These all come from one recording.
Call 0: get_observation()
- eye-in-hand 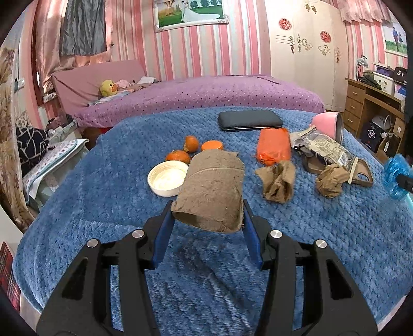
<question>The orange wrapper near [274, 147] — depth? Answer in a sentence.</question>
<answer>The orange wrapper near [274, 147] lies at roughly 27.6cm from the camera.</answer>
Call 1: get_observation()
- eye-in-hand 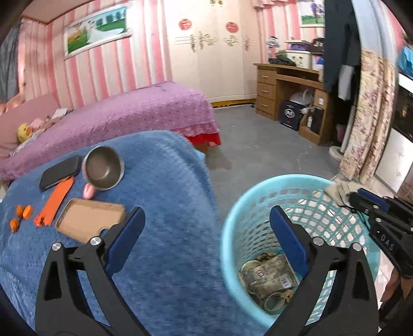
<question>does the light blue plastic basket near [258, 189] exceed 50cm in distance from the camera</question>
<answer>no</answer>
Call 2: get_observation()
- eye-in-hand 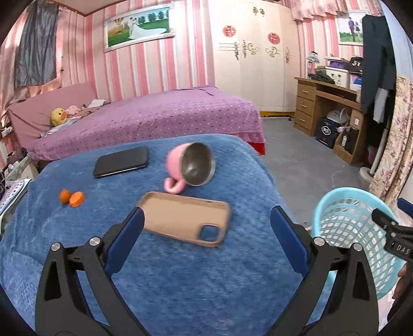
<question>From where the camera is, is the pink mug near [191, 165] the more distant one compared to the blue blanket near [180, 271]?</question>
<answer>yes</answer>
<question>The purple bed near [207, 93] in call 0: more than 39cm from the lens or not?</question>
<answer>yes</answer>
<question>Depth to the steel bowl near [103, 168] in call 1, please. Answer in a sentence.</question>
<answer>Along the camera's viewing axis, the steel bowl near [103, 168] in call 1 is 27.9cm out.</answer>
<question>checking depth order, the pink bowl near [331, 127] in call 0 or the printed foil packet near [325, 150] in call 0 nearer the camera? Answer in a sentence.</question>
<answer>Checking the pink bowl near [331, 127] in call 0 against the printed foil packet near [325, 150] in call 0, the one with less depth is the printed foil packet.</answer>
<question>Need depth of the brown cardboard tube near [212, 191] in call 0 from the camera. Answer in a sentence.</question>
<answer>Seen from the camera, the brown cardboard tube near [212, 191] in call 0 lies at a depth of 10.4cm.</answer>
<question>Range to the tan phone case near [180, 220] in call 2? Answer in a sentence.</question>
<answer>In camera coordinates, the tan phone case near [180, 220] in call 2 has a depth of 22.6cm.</answer>
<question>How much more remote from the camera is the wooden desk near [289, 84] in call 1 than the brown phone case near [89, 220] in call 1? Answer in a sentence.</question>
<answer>Seen from the camera, the wooden desk near [289, 84] in call 1 lies further off than the brown phone case near [89, 220] in call 1 by about 144.2cm.</answer>
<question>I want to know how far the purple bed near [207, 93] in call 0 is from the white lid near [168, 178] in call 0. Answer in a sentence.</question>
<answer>distance from the purple bed near [207, 93] in call 0 to the white lid near [168, 178] in call 0 is roughly 88.8cm</answer>
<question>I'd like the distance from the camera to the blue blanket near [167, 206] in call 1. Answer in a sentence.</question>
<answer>The blue blanket near [167, 206] in call 1 appears at a camera distance of 21.5cm.</answer>
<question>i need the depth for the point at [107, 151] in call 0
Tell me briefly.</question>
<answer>The depth of the point at [107, 151] in call 0 is 31.4cm.</answer>
